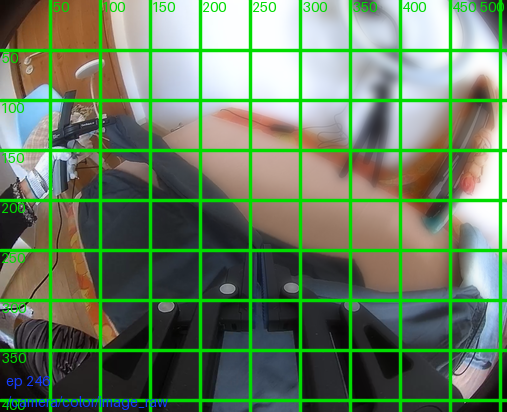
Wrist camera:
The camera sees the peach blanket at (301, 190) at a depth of 35.5 cm.
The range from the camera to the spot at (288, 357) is 17.5 cm.
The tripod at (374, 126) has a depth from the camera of 30.1 cm.
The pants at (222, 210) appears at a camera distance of 17.2 cm.
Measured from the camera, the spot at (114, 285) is 23.9 cm away.
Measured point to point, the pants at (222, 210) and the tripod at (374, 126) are 32.0 cm apart.
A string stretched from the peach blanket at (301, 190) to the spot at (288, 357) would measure 27.7 cm.
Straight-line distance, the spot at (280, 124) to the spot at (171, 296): 47.5 cm.
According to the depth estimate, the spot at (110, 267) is 26.0 cm from the camera.
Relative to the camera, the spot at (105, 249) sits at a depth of 28.2 cm.
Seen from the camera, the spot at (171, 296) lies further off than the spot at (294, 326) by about 16.7 cm.
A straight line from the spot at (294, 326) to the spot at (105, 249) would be 36.8 cm long.
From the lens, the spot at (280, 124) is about 50.6 cm away.
